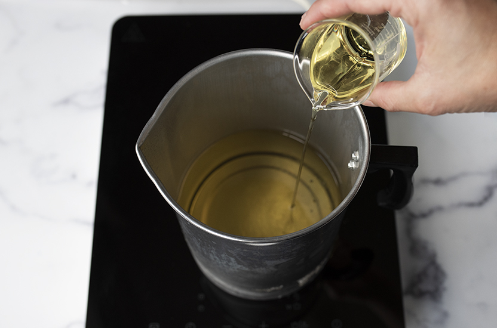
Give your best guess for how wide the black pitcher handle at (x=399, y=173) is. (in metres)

0.026 m.

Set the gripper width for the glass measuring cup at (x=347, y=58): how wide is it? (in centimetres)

5.3 cm.

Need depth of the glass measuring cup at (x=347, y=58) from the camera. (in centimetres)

37.5 cm.

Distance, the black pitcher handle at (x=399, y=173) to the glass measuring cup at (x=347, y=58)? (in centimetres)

8.1 cm.

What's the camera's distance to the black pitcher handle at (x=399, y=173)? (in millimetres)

349 mm.

